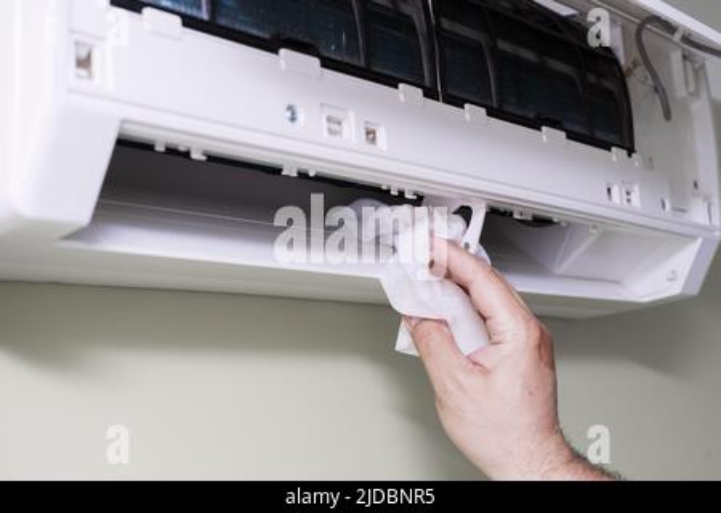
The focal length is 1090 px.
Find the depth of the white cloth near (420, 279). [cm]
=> 89.1 centimetres
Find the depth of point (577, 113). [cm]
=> 101.6 centimetres
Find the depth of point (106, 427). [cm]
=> 88.6 centimetres
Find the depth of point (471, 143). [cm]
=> 89.1 centimetres
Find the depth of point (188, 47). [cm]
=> 74.1 centimetres
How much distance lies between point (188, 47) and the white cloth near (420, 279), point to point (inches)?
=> 10.9 inches
